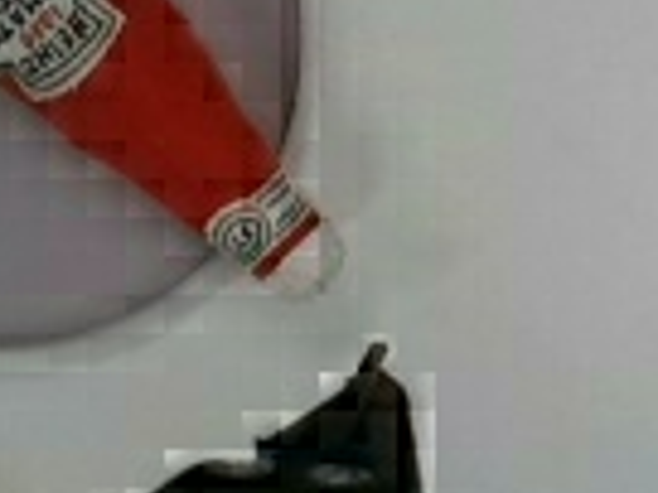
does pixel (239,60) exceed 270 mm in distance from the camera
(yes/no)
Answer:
yes
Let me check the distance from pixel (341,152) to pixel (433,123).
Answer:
37 mm
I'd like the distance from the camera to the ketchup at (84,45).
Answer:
526 mm
